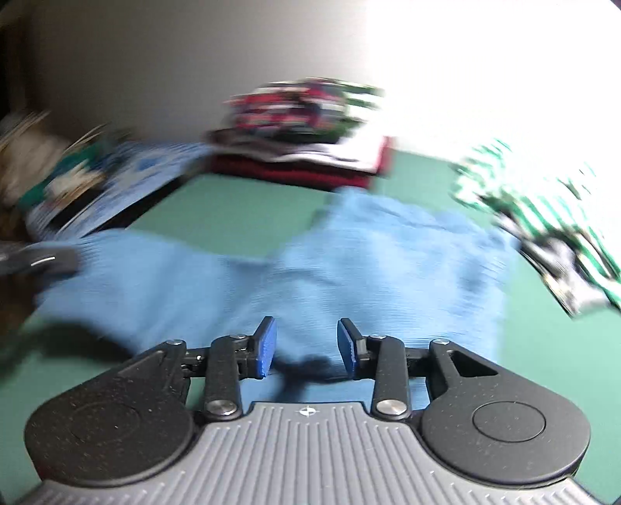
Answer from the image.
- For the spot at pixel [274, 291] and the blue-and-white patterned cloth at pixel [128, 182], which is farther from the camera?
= blue-and-white patterned cloth at pixel [128, 182]
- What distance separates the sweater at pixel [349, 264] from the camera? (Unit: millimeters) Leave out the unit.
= 257
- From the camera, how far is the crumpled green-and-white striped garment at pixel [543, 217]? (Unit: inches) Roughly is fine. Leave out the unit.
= 10
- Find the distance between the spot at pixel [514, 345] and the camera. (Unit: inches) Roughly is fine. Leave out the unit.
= 8
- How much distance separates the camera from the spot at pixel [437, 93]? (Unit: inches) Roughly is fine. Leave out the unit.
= 17
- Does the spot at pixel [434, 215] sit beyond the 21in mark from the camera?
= nope
